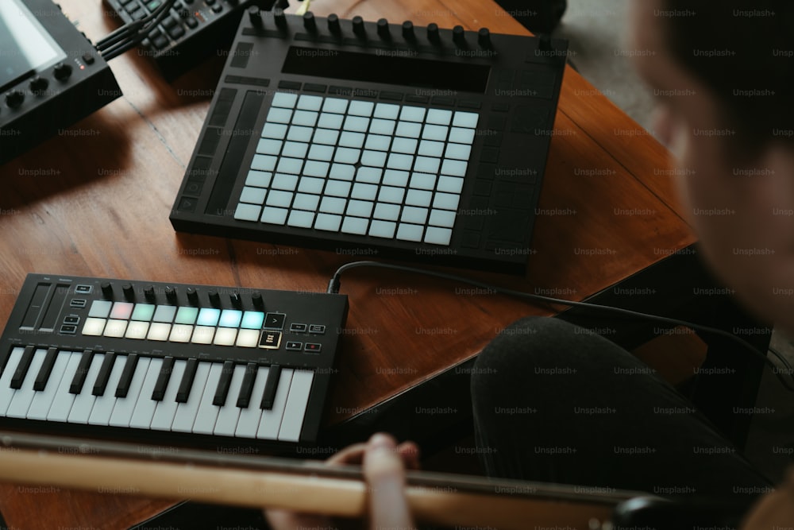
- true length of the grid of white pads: 0.2 m
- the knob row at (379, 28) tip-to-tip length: 0.3 m
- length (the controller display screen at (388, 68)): 0.2 m
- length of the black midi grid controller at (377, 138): 0.4 m
